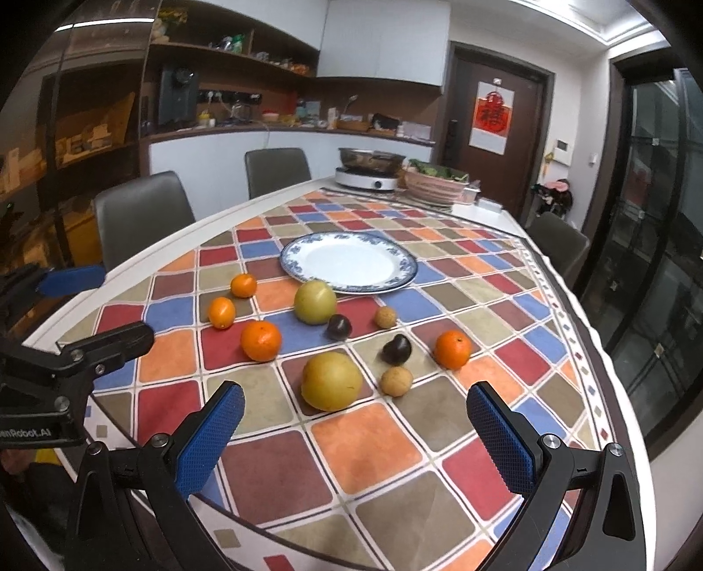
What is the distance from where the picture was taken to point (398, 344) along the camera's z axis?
0.258 metres

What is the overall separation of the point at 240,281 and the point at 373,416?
22.5cm

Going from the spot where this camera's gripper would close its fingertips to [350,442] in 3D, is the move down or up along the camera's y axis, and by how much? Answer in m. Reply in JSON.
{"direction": "down", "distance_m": 0.073}

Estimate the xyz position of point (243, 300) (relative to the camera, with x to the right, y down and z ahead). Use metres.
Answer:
(-0.142, -0.003, 0.326)

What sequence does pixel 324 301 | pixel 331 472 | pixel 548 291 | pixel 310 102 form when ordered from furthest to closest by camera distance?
pixel 310 102
pixel 548 291
pixel 324 301
pixel 331 472

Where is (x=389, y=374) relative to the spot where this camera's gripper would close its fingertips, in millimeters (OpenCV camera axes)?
(29, 26, 100)

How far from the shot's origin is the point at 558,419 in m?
0.213

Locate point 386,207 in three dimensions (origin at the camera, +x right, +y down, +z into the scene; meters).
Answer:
(0.093, -0.281, 0.767)

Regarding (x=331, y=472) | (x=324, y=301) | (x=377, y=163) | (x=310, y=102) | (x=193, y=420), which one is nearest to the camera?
(x=193, y=420)

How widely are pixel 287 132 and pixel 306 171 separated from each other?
0.593m

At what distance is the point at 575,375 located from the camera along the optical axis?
26.8 cm

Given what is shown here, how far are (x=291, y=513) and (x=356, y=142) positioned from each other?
223.2cm

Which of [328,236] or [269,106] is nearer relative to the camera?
[328,236]

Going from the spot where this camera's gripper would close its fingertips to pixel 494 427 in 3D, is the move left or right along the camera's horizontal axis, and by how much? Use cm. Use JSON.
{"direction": "right", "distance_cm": 4.9}

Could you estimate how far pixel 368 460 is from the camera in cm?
18.0

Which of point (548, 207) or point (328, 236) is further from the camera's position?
point (548, 207)

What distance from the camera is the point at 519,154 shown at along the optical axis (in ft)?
6.105

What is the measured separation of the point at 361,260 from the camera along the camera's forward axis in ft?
1.464

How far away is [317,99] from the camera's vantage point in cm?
195.9

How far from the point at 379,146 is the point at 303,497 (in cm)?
217.7

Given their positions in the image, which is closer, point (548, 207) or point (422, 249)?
point (422, 249)

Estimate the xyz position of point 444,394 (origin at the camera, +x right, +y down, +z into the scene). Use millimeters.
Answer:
(86, 88, 239)

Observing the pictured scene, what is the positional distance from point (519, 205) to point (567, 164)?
2.185 ft

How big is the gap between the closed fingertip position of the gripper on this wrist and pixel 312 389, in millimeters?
78

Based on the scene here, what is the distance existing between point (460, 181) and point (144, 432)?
41.15 inches

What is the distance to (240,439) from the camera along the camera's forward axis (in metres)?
0.178

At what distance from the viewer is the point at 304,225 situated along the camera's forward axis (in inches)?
22.47
